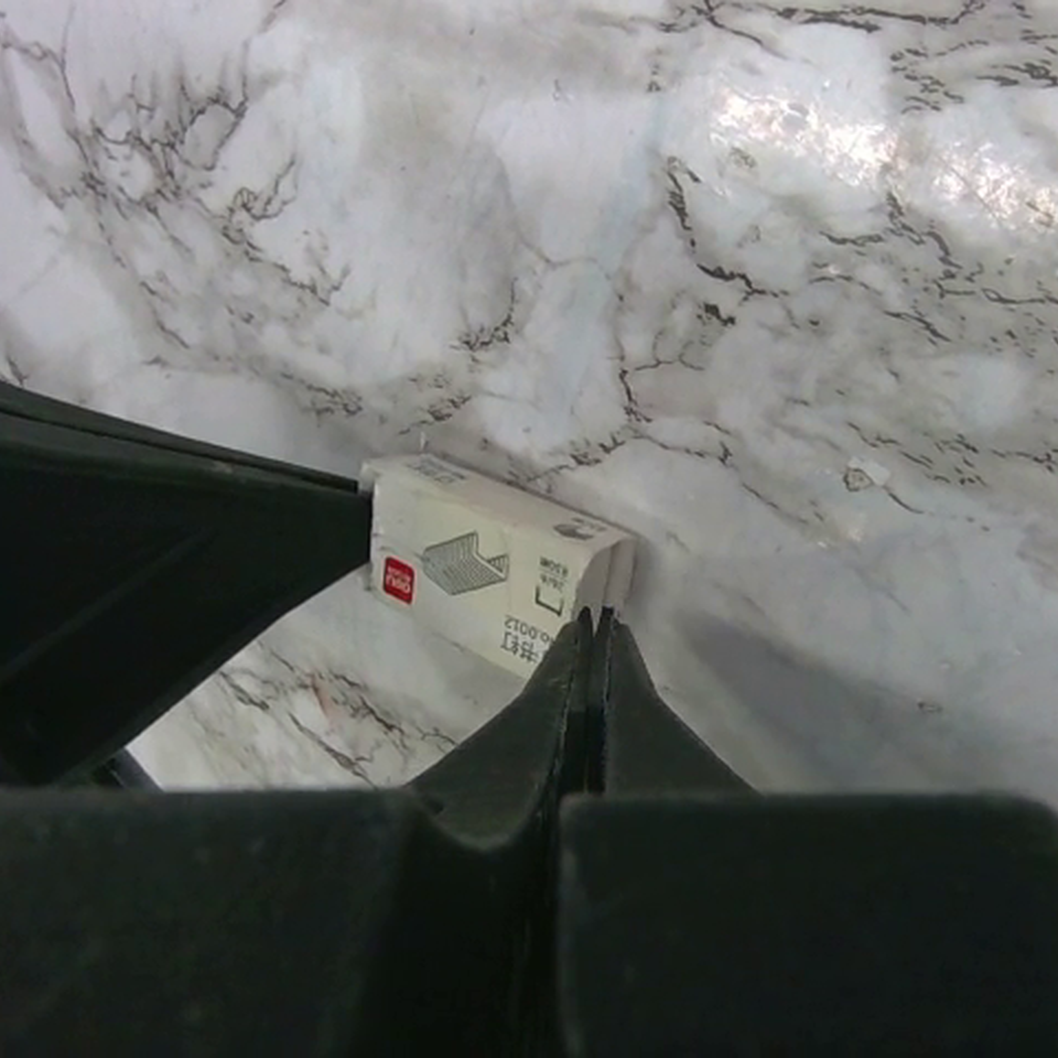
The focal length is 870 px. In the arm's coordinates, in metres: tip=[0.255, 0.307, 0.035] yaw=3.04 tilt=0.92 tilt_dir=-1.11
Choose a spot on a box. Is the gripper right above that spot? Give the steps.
Box: at (483, 560)
Going straight down, the gripper lands at: (663, 624)
Offset right in the picture ≈ -0.028 m
Offset up in the picture ≈ 0.012 m
Picture right, in the arm's axes = (cos(yaw), sin(yaw)) = (cos(3.04), sin(3.04)) = (-0.995, 0.101)
Picture up, in the arm's axes = (-sin(yaw), cos(yaw)) = (-0.101, -0.995)
Move = offset right · picture right + offset up · picture up = -0.028 · (-0.995, 0.101) + 0.012 · (-0.101, -0.995) = (0.027, -0.015) m
Target = tip + move = (0.255, 0.307) + (0.027, -0.015) = (0.282, 0.292) m
Length of the move = √(0.027² + (-0.015)²) = 0.031 m
Lined up (within 0.02 m)? 0.031 ≥ 0.02, so no
